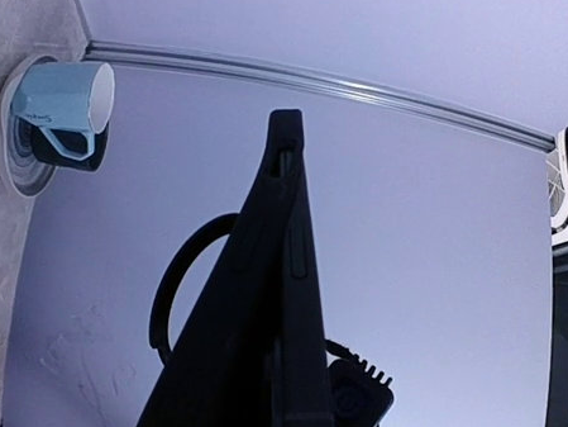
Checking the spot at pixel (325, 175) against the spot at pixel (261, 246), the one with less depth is the spot at pixel (261, 246).
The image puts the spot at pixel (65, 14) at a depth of 55.2 centimetres.
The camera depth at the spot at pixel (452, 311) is 72.1 centimetres.
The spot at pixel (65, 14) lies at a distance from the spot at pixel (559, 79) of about 80.4 centimetres.
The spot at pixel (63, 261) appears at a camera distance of 64.4 centimetres.
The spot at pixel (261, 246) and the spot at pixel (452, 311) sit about 71.1 centimetres from each other.
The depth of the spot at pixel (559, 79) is 66.1 centimetres.
